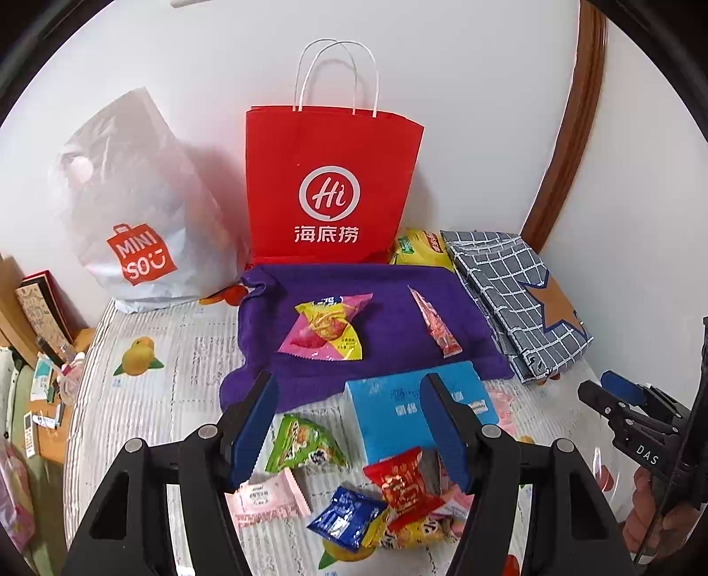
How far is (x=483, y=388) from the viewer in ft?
0.881

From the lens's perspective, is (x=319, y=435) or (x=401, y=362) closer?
(x=319, y=435)

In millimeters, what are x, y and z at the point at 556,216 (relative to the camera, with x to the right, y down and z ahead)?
(549, -241, 534)

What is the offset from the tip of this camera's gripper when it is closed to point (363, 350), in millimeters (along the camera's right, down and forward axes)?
(19, 22, 225)

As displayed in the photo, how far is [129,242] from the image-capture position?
0.264m

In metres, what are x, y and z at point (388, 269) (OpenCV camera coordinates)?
(0.065, -0.063, 0.446)

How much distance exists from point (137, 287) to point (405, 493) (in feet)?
1.375

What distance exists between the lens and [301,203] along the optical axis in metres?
0.351

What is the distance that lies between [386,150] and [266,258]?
0.237 meters

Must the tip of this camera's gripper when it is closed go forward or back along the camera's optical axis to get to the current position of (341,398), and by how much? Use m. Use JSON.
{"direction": "forward", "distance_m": 0.153}

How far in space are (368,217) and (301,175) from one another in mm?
117

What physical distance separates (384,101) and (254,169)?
0.246m

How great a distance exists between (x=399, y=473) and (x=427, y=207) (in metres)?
0.491

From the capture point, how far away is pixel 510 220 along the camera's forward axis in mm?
596

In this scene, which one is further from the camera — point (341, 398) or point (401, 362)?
point (401, 362)

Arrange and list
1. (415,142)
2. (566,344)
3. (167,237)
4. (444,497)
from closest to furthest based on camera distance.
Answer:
(444,497)
(167,237)
(415,142)
(566,344)

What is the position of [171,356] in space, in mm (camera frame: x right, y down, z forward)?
(-236, 64, 304)

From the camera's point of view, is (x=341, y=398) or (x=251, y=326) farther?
(x=251, y=326)

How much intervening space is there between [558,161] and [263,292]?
2.388 feet

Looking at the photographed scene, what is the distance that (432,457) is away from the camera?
0.261 meters

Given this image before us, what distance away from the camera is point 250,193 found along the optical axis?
1.054ft

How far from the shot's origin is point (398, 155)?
0.317m

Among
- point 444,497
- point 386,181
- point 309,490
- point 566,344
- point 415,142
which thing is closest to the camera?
point 444,497

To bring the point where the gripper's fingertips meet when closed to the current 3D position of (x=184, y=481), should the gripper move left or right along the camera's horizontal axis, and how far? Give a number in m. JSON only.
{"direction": "left", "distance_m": 0.042}

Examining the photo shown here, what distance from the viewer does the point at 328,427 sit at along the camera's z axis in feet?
0.911

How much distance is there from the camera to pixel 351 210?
372 mm

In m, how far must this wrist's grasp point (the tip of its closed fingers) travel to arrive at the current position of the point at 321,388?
0.162
